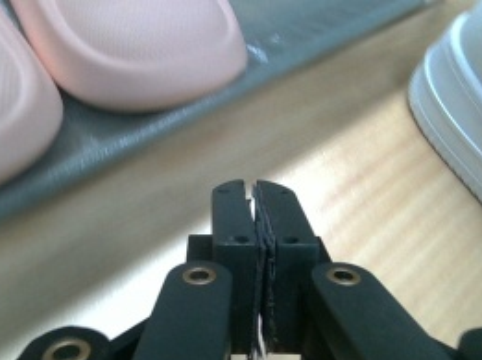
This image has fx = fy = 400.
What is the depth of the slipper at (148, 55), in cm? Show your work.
Real span ≈ 8.7 cm
Endpoints: (39, 55), (246, 55)
Apparent span = 246 - 39 = 207 px
Depth = focal length · real span / apparent span = 400 · 8.7 / 207 = 16.8 cm
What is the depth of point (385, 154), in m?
0.19
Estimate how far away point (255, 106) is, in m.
0.20
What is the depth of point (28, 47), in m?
0.16
